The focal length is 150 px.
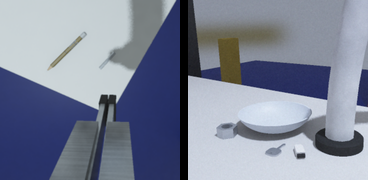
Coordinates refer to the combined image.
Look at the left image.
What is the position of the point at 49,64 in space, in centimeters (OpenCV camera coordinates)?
(-9.1, -5.9, 37.3)

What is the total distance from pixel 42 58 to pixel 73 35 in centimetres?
8.9

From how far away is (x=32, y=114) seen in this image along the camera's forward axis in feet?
3.84

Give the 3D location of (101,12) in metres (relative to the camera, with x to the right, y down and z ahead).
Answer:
(0.026, -0.172, 0.335)

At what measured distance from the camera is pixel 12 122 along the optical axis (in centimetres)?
119.1

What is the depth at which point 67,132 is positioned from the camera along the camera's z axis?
1.21 m

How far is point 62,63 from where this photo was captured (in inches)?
14.62

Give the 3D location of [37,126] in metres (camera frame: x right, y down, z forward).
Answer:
(-0.378, 0.274, 1.200)

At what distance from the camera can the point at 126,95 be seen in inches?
43.78

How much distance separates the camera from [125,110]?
1148 millimetres

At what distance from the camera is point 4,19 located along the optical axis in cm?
34.8

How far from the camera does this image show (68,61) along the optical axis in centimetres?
36.9

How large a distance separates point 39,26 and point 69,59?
93mm

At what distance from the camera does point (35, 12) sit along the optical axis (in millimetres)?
341
